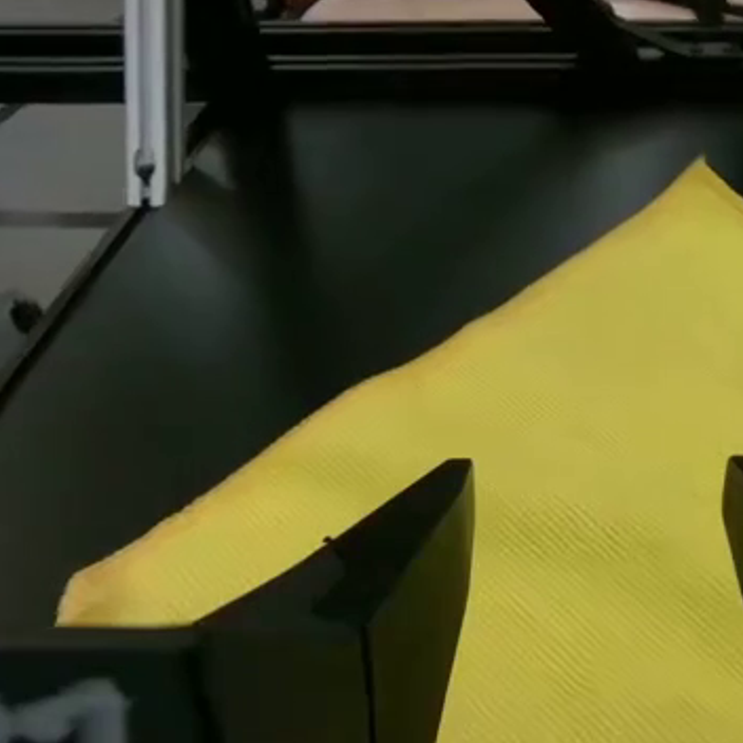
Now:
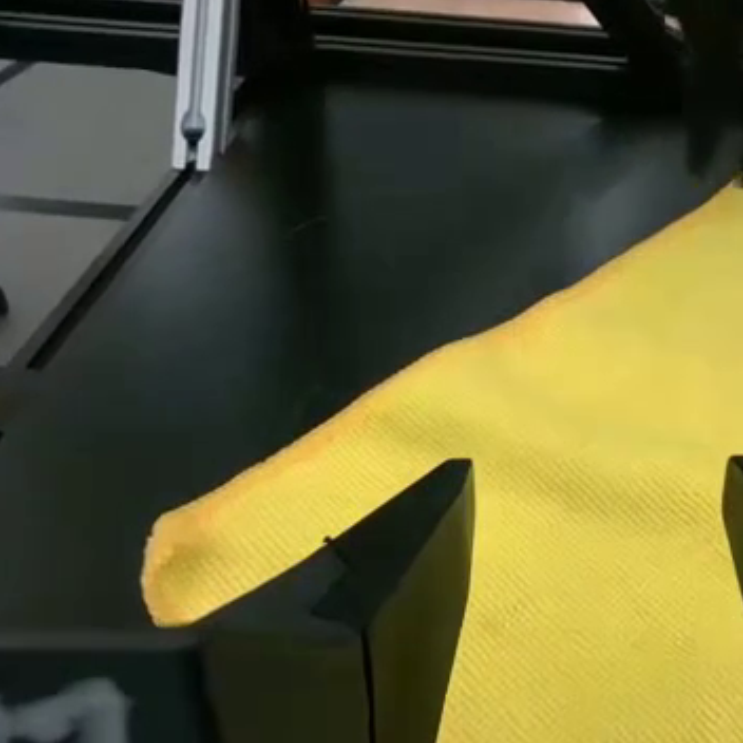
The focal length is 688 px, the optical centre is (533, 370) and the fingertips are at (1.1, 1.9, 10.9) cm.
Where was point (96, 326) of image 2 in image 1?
[44, 377]
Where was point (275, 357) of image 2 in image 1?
[207, 400]
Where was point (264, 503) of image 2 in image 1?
[178, 556]
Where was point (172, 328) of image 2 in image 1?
[115, 374]
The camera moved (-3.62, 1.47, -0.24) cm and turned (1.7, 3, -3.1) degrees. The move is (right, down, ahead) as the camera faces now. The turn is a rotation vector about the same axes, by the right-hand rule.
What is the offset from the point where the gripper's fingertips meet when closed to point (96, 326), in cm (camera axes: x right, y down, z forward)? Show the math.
Match in image 1: (44, 377)
Lens distortion: small
Corrected for the turn = (44, 377) rotated by (-1.7, -3, 3.1) degrees = (-13, 370)
Disparity in x = -13 - 96 = -109 px
Pixels from centre = -13 - 533 = -546 px
Depth = (focal length * move right - pixels from centre * move ahead) / disparity = (688 * (-3.62) - (-546) * (-0.24)) / (-109) = (-2490.56 - 131.04) / (-109) = -2621.6 / (-109) = 24.1 cm
Right of the camera ~ -15.6 cm
Down from the camera ~ -1.6 cm
Offset = (right, down, depth) - fingertips = (-15.6, -1.6, 24.1) - (1.1, 1.9, 10.9) = (-16.7, -3.5, 13.2) cm
Between the fingers? no
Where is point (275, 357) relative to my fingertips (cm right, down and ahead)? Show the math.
Match in image 1: (207, 400)
Lens distortion: small
Corrected for the turn = (207, 400) rotated by (-1.7, -3, 3.1) degrees = (159, 402)
Disparity in x = 159 - 275 = -116 px
Pixels from centre = 159 - 533 = -374 px
Depth = (focal length * move right - pixels from centre * move ahead) / disparity = (688 * (-3.62) - (-374) * (-0.24)) / (-116) = (-2490.56 - 89.76) / (-116) = -2580.32 / (-116) = 22.2 cm
Right of the camera = (x - centre x) * depth / focal length = (275 - 533) * 22.2 / 688 = -8.3 cm
Down from the camera = (y - centre y) * depth / focal length = (357 - 370) * 22.2 / 688 = -0.4 cm
Offset = (right, down, depth) - fingertips = (-8.3, -0.4, 22.2) - (1.1, 1.9, 10.9) = (-9.4, -2.3, 11.3) cm
Between the fingers? no
